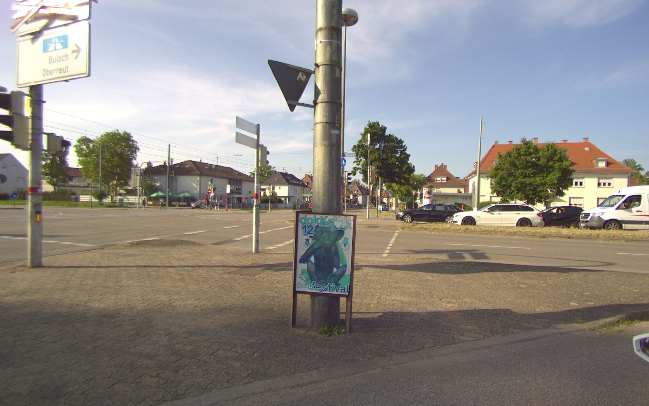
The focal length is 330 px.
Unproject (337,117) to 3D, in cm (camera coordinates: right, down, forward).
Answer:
(12, -95, 375)

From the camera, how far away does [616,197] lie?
59.1ft

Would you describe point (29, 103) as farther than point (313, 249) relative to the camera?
Yes

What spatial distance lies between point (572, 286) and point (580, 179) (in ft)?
182

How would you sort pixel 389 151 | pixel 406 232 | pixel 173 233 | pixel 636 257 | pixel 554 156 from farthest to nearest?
pixel 389 151
pixel 554 156
pixel 406 232
pixel 173 233
pixel 636 257

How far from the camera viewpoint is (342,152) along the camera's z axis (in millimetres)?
19793

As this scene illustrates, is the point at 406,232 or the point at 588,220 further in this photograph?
the point at 588,220

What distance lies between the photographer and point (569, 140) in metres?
53.6

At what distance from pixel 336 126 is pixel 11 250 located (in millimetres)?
8849

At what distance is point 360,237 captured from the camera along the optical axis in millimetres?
12873

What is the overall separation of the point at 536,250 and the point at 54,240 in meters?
14.6

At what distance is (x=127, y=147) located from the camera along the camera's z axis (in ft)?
223

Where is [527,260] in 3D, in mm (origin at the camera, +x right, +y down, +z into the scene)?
(5329, 1388, 8842)

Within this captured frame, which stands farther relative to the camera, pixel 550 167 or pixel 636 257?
pixel 550 167

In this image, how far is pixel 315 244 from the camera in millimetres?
3691

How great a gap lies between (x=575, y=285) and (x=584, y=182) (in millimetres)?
55487

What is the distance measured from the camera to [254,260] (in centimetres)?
762

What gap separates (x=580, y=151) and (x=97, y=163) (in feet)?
280

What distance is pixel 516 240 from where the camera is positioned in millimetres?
12680

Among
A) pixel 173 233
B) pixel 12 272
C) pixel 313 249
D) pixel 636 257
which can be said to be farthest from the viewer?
pixel 173 233

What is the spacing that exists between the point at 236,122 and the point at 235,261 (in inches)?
125

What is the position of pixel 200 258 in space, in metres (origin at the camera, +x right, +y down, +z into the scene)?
(-2.89, 1.17, 7.65)

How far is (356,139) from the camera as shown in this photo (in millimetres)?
55637
